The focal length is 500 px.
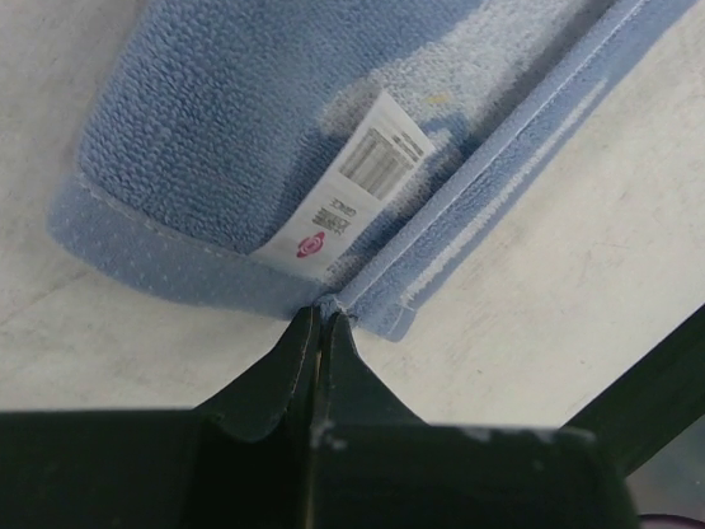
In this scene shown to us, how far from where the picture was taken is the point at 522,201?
170 millimetres

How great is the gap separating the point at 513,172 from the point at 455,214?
2.3 cm

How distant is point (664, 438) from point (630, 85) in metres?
0.30

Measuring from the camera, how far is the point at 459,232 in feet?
0.54

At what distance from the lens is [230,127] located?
0.390 feet

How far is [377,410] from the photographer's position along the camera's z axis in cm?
7.8

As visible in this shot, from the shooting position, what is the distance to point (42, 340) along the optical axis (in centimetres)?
13.1

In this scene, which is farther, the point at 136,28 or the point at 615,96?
the point at 615,96

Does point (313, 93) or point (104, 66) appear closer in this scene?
point (104, 66)

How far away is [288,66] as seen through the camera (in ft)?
0.38

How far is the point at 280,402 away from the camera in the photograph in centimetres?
8.1

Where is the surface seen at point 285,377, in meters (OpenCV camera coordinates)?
(-0.013, 0.021, 0.093)

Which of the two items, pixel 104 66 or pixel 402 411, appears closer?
pixel 402 411

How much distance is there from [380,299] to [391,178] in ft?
0.14

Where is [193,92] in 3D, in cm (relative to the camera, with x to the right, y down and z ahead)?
(-3.6, -3.9, 11.1)

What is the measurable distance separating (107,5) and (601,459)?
0.366 ft

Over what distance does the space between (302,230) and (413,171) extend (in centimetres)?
3.7

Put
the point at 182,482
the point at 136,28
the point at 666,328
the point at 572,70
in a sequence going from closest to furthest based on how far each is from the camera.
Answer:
the point at 182,482 → the point at 136,28 → the point at 572,70 → the point at 666,328

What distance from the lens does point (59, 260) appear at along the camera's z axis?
0.397ft

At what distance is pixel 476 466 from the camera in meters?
0.03

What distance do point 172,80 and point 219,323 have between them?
72 millimetres

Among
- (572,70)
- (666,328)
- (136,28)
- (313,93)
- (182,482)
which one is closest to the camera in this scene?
(182,482)

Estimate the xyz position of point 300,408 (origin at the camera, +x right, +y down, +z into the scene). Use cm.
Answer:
(-0.8, 2.3, 7.9)
